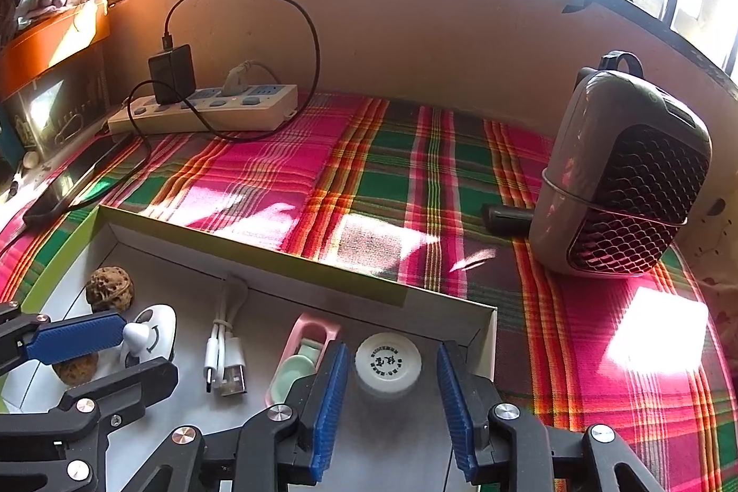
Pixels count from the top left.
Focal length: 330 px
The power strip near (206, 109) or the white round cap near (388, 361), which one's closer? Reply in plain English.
The white round cap is in front.
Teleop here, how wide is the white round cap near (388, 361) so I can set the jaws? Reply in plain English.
Looks like 2.6 cm.
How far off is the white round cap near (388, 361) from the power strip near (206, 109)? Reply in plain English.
The distance is about 30.7 cm.
